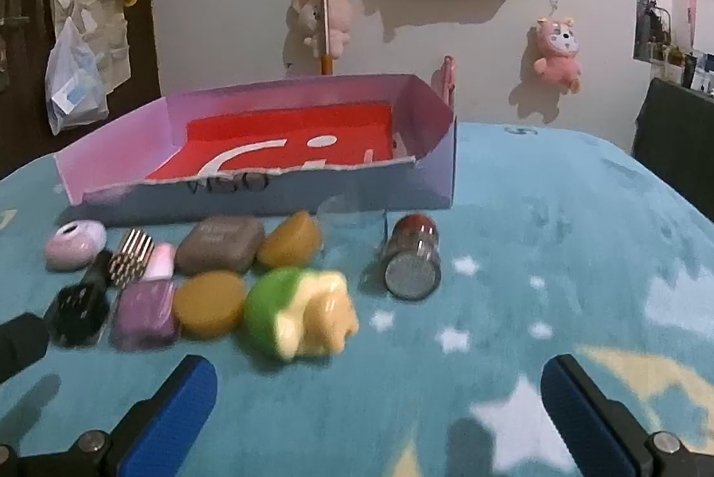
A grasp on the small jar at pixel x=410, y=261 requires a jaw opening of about 28 millimetres.
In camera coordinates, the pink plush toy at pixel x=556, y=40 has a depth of 1016 millimetres.
